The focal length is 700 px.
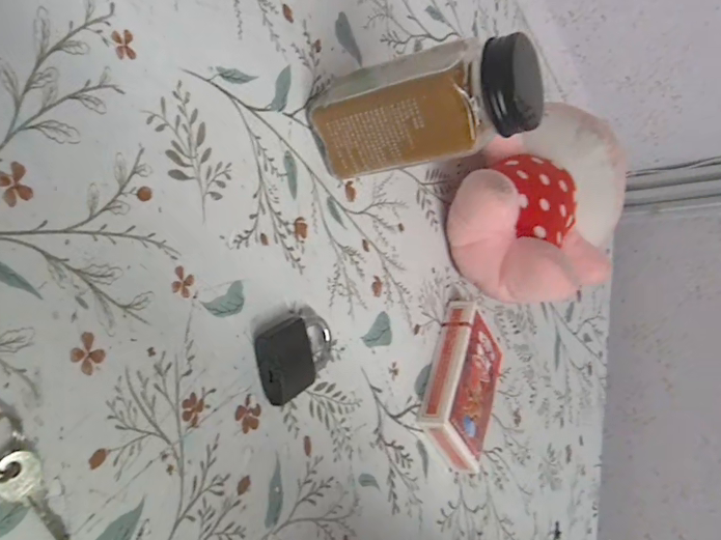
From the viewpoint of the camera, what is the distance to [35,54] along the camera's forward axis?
0.23 metres

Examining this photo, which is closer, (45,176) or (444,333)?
(45,176)

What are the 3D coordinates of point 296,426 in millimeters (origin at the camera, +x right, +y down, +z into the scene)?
(-35, 73, 344)

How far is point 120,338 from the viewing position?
255mm

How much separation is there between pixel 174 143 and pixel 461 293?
28.1cm

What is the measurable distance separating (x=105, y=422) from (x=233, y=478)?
7.6 centimetres

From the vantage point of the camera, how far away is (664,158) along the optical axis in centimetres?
89.4

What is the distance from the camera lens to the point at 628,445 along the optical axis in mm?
827

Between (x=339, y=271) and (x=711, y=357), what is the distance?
1.932 feet

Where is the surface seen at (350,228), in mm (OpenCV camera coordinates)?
(-10, -22, 396)

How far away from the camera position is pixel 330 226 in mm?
379

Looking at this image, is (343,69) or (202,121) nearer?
(202,121)

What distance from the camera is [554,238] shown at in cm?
48.6

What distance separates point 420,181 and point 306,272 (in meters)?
0.14

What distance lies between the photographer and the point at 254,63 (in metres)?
0.33

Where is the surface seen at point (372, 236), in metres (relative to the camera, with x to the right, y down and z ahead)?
(0.003, -0.018, 0.417)

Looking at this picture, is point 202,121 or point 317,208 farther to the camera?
point 317,208

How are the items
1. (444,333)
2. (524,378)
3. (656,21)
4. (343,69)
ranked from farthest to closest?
(656,21)
(524,378)
(444,333)
(343,69)

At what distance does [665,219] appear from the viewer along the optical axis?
36.03 inches

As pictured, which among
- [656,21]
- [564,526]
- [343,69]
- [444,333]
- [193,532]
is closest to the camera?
[193,532]

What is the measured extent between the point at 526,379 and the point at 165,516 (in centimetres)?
40.2

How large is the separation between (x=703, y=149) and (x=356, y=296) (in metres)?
0.62

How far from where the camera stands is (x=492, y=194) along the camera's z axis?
0.46m
